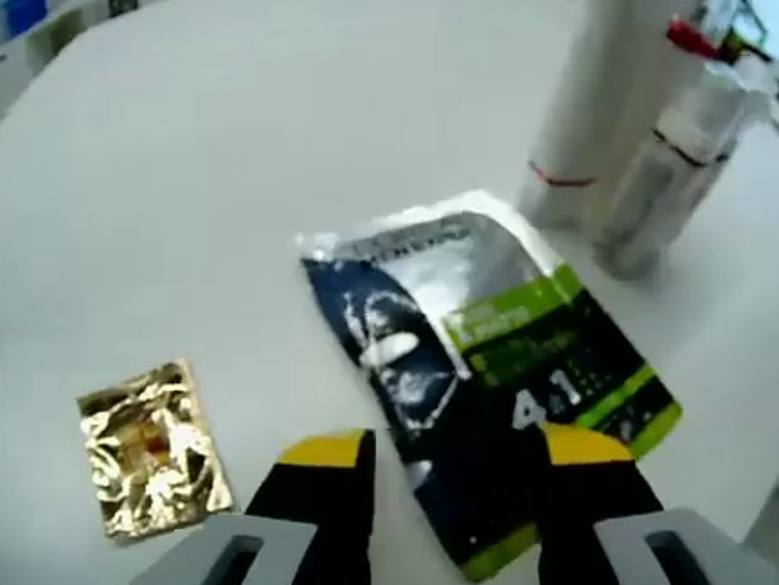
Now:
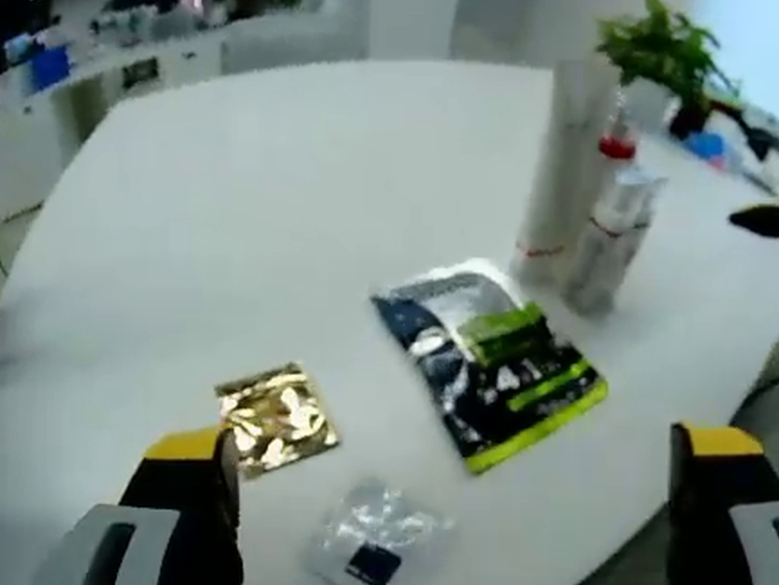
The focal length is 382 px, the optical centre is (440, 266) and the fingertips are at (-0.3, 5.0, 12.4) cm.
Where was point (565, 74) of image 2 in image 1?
out of view
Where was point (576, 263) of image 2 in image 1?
[621, 202]
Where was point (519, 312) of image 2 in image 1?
[545, 283]
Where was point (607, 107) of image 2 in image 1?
out of view
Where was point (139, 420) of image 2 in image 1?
[2, 447]
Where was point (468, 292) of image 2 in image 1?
[462, 247]
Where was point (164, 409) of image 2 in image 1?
[25, 431]
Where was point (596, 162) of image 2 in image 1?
[661, 53]
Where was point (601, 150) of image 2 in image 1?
[669, 37]
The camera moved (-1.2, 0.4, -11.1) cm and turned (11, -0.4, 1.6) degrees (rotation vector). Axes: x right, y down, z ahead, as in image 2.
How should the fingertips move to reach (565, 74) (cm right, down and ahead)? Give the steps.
Same point in image 1: out of view, so can't triangulate
Estimated depth ≈ 20.8 cm
Right of the camera ≈ 7.8 cm
Down from the camera ≈ -11.9 cm
Offset = (right, down, depth) - fingertips = (7.8, -11.9, 20.8) - (-0.3, 5.0, 12.4) = (8.1, -16.9, 8.4) cm
Between the fingers? no
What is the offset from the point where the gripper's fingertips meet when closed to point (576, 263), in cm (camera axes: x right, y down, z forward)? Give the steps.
Same point in image 1: (621, 202)
Lens distortion: too large to triangulate
Estimated depth ≈ 28.1 cm
Right of the camera ≈ 10.4 cm
Down from the camera ≈ -0.2 cm
Offset = (right, down, depth) - fingertips = (10.4, -0.2, 28.1) - (-0.3, 5.0, 12.4) = (10.7, -5.2, 15.7) cm
Between the fingers? no
